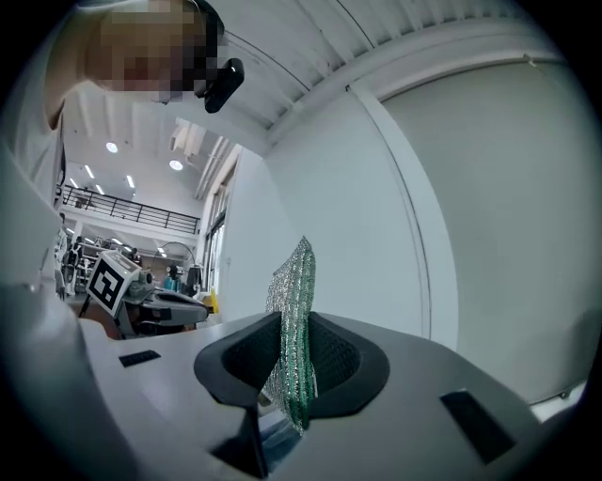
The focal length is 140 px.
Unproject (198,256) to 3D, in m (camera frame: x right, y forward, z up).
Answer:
(-3.698, 4.524, -0.554)

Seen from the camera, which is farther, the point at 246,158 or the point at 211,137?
the point at 211,137

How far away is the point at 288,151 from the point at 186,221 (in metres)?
6.147

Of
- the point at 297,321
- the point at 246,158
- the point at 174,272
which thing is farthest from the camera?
the point at 246,158

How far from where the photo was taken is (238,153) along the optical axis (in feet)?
11.735

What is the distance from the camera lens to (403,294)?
1.460ft

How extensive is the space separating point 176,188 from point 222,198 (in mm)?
2695

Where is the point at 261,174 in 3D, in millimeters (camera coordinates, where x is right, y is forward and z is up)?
(-443, 1514, 765)

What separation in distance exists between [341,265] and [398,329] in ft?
1.190

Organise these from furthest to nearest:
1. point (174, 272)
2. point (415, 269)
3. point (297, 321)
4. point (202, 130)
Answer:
point (202, 130)
point (174, 272)
point (415, 269)
point (297, 321)

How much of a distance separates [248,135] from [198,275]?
14.259 feet

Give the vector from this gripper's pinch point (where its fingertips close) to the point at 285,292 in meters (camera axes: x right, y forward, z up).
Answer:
(-0.004, -0.004, 0.014)

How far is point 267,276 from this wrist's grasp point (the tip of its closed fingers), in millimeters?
1011

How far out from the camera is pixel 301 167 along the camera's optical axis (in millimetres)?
1023

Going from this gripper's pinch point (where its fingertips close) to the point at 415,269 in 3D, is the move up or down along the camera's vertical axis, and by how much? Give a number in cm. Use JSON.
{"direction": "down", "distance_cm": 5.2}

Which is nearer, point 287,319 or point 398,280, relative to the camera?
point 287,319

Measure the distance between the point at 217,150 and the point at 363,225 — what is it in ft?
16.157

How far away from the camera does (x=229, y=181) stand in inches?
170.13

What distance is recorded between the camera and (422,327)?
361 mm

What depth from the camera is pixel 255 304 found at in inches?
44.00

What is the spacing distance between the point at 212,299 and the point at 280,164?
81.00 inches

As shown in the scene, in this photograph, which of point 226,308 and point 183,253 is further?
point 183,253

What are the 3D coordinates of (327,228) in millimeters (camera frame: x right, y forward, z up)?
(147, 756, 65)

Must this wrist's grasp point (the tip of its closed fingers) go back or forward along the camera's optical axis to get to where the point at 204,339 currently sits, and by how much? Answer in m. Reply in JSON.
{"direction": "back", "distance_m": 0.052}

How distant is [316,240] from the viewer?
0.794 m

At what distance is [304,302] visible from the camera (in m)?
0.097

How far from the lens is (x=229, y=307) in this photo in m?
1.528
